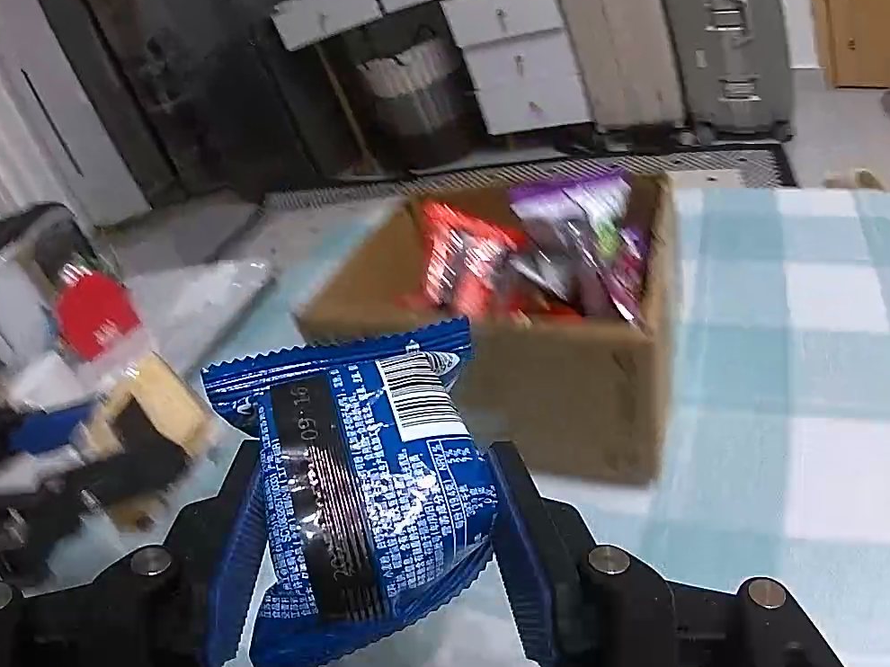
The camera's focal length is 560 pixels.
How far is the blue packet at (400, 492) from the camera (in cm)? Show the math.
Actual size ≈ 4.1 cm
Endpoints: (267, 515), (491, 477)
Apparent size = √((491 − 267)² + (515 − 477)²) = 227 px
Distance = focal length × actual size / apparent size = 560 × 4.1 / 227 = 10.1 cm
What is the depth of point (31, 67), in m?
2.602
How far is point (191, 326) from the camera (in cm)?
80.8
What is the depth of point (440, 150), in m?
1.891
